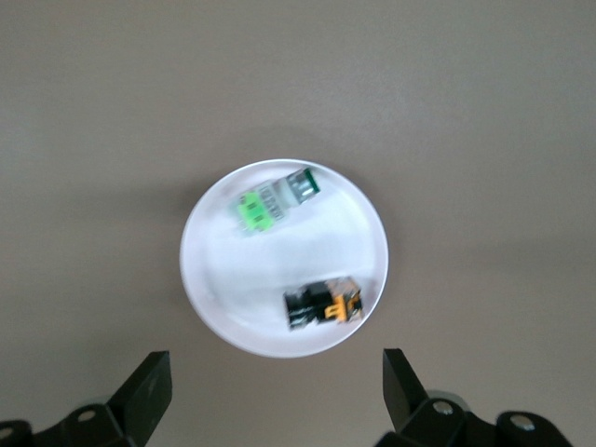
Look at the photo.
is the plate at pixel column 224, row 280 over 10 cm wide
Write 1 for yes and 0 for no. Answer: 1
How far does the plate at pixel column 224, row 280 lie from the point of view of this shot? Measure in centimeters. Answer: About 34.6 cm from the camera.
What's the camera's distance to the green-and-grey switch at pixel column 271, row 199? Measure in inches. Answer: That's 11.8 in.
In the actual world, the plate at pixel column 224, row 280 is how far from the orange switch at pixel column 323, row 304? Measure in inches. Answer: Just about 3.9 in.
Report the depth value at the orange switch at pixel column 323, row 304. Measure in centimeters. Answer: 31.1 cm.
